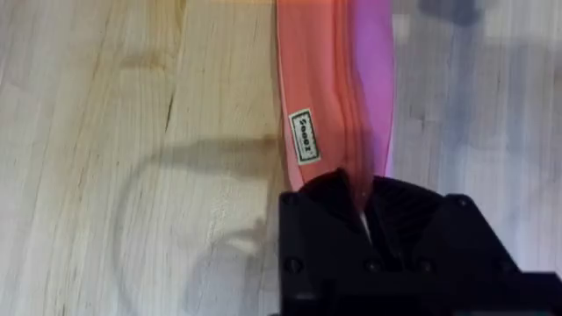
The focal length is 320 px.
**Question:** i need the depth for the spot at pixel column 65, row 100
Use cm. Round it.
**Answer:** Around 26 cm.

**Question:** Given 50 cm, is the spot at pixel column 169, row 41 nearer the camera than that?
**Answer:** Yes.

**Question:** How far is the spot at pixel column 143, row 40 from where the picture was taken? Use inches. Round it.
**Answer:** That's 11 in.

